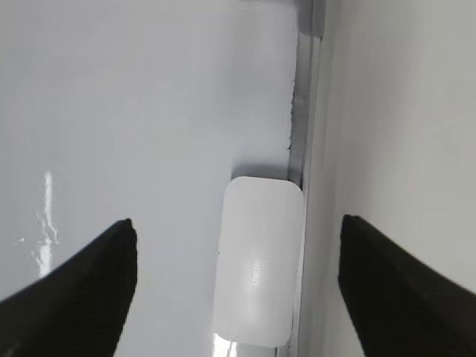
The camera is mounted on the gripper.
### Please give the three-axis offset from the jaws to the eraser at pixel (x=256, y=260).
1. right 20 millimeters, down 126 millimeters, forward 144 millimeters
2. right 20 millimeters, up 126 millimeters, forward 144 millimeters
1

